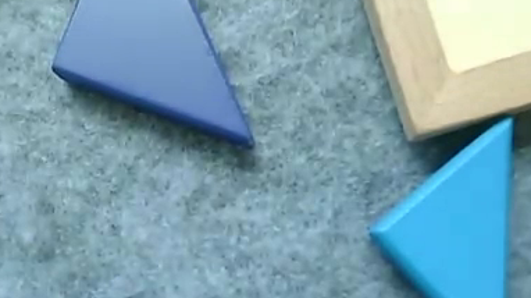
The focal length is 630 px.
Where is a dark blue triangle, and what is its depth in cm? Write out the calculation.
Pixel: (145, 32)
Edge pixels: (55, 73), (196, 9)
Apparent size = √((196 − 55)² + (73 − 9)²) = 155 px
Physical size ≈ 3.2 cm
Distance = focal length × physical size ÷ apparent size = 630 × 3.2 ÷ 155 = 13.0 cm
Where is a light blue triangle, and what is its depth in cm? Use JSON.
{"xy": [458, 241], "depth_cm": 11.7}
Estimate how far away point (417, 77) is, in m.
0.122
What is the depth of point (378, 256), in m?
0.128
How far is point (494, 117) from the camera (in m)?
0.120
